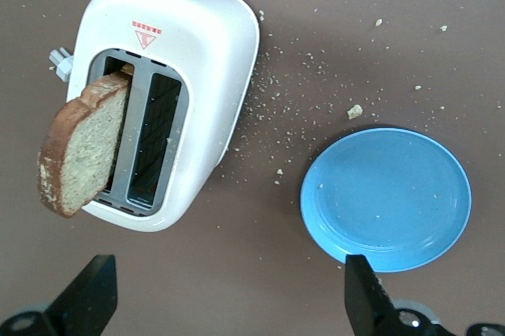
Cutting the print down the middle and keeping only the right piece, would you still have most of the blue plate near (386, 196)? yes
Suppose the toaster were carried across to the other side of the gripper. Would the gripper then be to the left of it, as the camera sees it? yes
